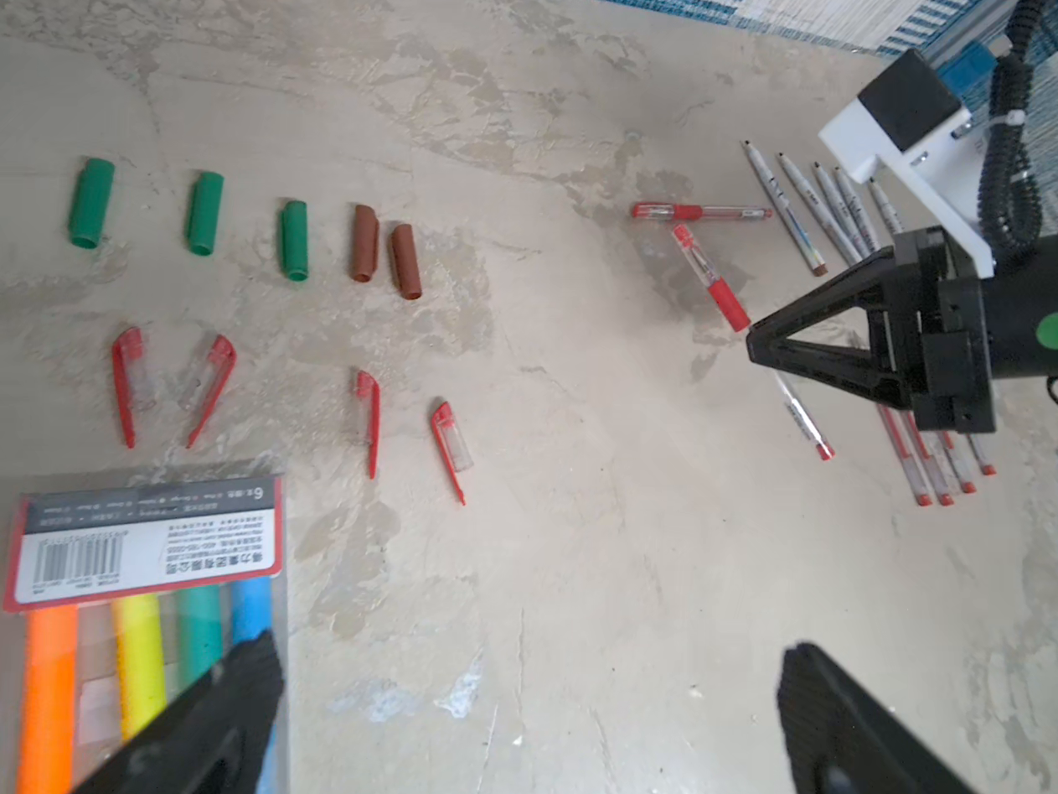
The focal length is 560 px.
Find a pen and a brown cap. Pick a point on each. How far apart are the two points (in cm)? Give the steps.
Pen: pixel (757, 163), depth ≈ 50.0 cm
Brown cap: pixel (405, 263), depth ≈ 32.1 cm
Difference in the image plane ≈ 29.4 cm
Depth difference = 50.0 − 32.1 = 17.9 cm
Total distance = √(difference in the image plane² + depth difference²) = √(29.4² + 17.9²) = 34.4 cm
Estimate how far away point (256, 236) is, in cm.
30.1
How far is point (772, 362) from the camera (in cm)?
31.4
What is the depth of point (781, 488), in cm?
38.1
